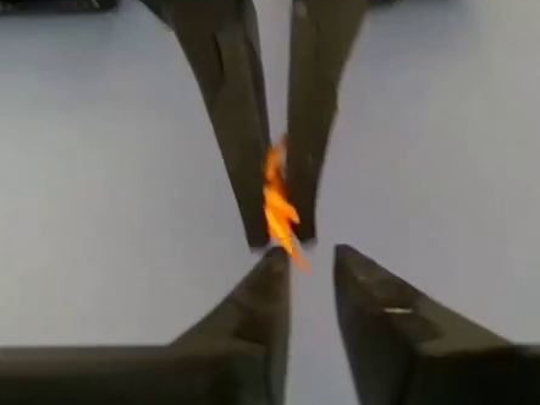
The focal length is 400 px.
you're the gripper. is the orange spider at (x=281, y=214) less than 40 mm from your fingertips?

Yep

